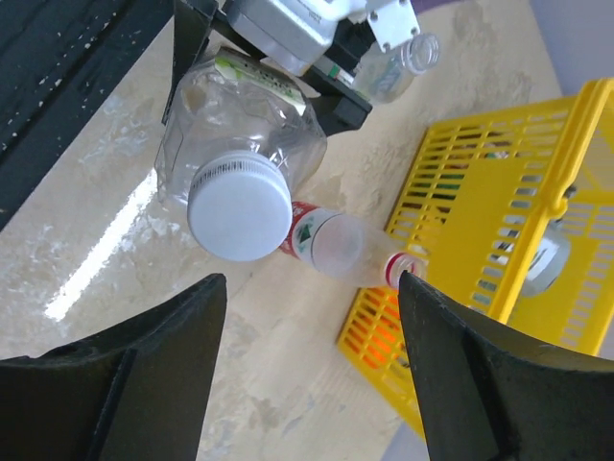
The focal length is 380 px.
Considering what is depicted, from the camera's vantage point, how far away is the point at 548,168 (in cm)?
38.5

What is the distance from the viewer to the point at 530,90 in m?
0.717

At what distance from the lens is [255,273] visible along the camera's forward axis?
47.8 centimetres

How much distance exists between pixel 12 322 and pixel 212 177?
13.42 inches

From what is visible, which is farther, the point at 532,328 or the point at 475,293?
the point at 532,328

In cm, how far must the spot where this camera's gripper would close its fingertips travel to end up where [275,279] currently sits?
35.3

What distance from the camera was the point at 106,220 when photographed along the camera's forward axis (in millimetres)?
372

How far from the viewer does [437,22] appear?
1.815ft

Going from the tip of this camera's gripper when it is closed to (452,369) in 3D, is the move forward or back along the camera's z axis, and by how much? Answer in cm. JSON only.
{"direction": "back", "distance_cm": 5.7}

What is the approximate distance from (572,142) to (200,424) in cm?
41.9

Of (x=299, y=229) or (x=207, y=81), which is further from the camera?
(x=299, y=229)

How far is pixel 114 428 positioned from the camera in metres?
0.068

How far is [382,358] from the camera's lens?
494 millimetres

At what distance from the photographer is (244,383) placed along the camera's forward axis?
505mm

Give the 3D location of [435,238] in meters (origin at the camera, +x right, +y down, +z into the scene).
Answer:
(0.156, 0.003, 0.489)

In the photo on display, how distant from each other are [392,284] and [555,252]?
1.167ft

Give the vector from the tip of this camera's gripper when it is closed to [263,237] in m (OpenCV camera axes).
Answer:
(-0.018, -0.017, -0.003)

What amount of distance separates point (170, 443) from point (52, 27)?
367mm

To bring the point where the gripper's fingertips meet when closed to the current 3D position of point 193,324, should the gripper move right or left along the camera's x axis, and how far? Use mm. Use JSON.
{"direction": "left", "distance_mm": 34}

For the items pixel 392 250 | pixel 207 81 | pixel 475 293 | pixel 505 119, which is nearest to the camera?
pixel 207 81

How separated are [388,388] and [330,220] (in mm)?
241

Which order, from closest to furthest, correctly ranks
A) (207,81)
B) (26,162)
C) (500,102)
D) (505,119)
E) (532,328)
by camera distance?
(207,81) < (26,162) < (505,119) < (532,328) < (500,102)

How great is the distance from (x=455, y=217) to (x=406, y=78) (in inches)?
8.38

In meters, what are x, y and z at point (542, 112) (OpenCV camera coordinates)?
(0.260, -0.141, 0.426)

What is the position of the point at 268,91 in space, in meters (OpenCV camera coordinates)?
(-0.023, -0.071, 0.184)

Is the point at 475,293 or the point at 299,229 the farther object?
the point at 475,293

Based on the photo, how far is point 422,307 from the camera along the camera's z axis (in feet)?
0.382
